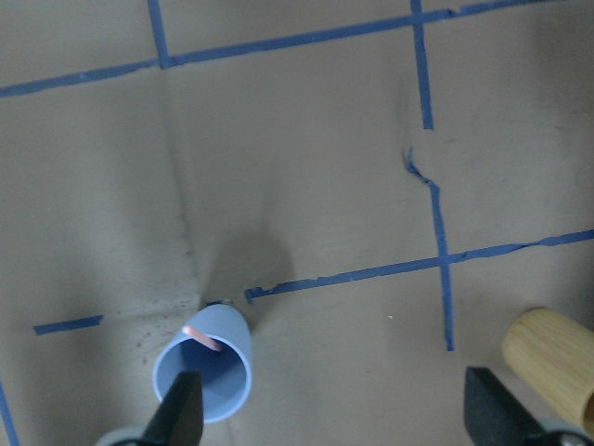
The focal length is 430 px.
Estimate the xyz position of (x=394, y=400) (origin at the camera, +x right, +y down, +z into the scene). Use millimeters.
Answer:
(101, 197, 467)

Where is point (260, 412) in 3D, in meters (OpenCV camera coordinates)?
(-0.046, 0.208, 0.466)

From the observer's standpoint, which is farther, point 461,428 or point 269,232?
point 461,428

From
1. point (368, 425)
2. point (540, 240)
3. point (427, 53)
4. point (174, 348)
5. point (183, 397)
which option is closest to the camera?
point (183, 397)

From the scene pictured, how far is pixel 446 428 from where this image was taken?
1.558 feet

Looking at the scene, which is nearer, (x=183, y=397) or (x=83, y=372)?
(x=183, y=397)

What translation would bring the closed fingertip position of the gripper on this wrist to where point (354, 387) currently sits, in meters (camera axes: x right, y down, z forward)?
(0.045, 0.121, 0.304)

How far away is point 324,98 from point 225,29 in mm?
112

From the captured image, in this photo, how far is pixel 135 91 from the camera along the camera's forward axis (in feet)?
1.332

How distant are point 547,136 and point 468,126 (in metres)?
0.080

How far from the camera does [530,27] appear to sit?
1.331ft

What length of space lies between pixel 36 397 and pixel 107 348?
0.319 feet

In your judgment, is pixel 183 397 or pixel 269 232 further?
pixel 269 232

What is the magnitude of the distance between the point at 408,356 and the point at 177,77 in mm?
367

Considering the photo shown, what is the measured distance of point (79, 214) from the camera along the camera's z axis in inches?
16.70

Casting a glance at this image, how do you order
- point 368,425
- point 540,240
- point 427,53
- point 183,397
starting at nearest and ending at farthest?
point 183,397 < point 427,53 < point 540,240 < point 368,425

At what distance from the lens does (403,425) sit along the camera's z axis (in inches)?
18.61

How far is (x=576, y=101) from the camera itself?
0.418 meters

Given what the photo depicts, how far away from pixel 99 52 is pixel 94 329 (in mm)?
275

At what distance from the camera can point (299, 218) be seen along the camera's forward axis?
1.413 feet

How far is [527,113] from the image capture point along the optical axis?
41.9 cm

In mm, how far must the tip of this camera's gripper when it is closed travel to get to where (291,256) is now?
279

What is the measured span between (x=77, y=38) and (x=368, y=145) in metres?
0.290

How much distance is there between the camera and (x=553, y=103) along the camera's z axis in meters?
0.418

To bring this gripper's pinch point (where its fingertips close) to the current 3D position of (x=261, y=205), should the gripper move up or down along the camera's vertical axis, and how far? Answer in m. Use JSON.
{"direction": "up", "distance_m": 0.074}

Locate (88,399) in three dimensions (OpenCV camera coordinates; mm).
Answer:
(-229, 192, 458)

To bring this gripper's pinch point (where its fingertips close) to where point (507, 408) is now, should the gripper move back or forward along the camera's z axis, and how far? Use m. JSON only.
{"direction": "back", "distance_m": 0.042}
